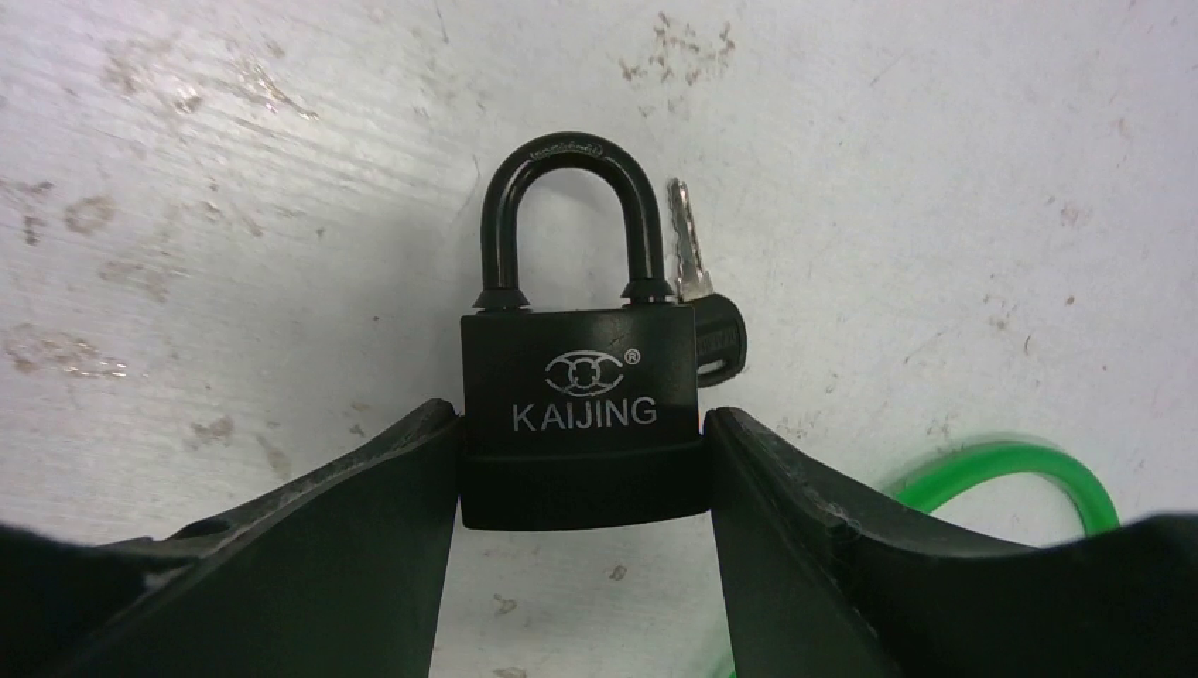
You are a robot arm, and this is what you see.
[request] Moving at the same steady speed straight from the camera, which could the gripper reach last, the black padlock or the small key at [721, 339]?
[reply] the small key
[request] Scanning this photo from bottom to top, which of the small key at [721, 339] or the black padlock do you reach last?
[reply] the small key
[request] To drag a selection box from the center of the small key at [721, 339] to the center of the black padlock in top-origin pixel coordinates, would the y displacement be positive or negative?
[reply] positive
